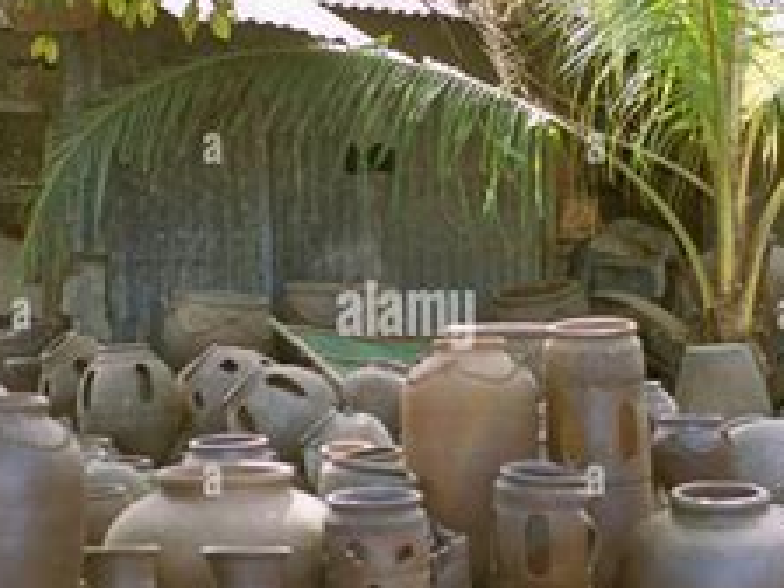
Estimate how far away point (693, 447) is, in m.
6.938
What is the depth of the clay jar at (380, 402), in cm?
818.8
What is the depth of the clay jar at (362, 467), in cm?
630.1
